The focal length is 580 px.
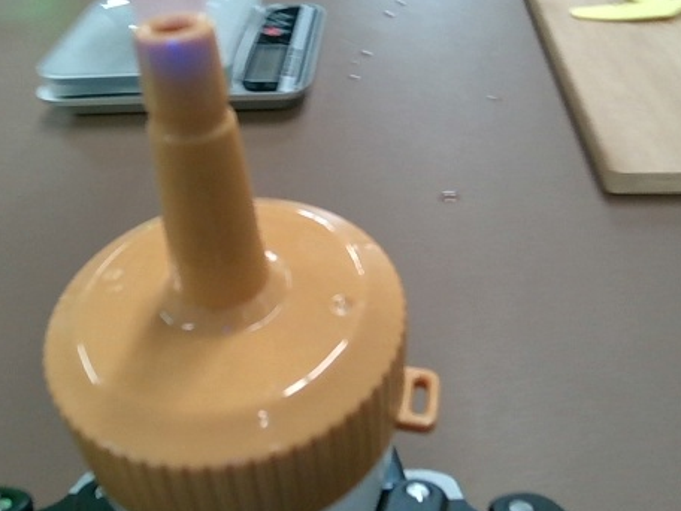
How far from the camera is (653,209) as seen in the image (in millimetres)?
322

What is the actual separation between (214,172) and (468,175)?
297mm

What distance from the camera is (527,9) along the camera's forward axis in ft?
1.639

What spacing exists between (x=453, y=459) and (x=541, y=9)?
15.04 inches

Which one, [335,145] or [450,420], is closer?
[450,420]

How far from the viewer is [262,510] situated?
79 mm

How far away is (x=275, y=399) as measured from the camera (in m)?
0.076

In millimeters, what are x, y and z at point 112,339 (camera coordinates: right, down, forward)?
(-33, 12, 82)

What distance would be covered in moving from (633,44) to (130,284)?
1.431 feet

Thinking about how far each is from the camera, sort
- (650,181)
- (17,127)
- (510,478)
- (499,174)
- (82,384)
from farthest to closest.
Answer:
(17,127) → (499,174) → (650,181) → (510,478) → (82,384)

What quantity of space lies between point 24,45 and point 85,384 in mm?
556

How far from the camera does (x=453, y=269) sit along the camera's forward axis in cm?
30.2

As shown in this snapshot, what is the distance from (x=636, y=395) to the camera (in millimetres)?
248

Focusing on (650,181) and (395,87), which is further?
(395,87)

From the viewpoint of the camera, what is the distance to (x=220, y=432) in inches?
2.89

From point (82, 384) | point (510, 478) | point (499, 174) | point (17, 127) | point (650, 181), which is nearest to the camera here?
point (82, 384)

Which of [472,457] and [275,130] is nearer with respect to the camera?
[472,457]

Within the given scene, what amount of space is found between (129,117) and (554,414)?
34.8 centimetres

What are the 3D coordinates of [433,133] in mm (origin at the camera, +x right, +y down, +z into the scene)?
(62, -81, 383)

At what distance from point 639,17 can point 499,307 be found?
29.8cm

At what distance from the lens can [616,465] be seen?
229 millimetres

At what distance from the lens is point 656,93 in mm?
371

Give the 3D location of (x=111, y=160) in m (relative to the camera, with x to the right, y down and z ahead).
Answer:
(-0.157, -0.065, 0.387)
